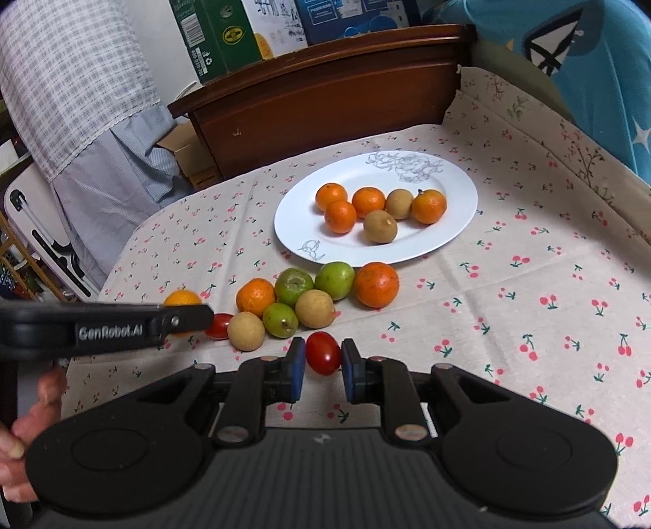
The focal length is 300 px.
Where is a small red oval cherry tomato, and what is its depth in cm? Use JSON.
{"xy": [322, 348], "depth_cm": 14.1}
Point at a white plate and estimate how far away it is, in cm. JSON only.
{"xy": [299, 223], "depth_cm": 29.9}
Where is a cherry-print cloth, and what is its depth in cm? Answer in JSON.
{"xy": [536, 300], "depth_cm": 16.9}
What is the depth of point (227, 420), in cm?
6.2
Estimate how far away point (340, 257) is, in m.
0.241
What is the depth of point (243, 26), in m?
0.311
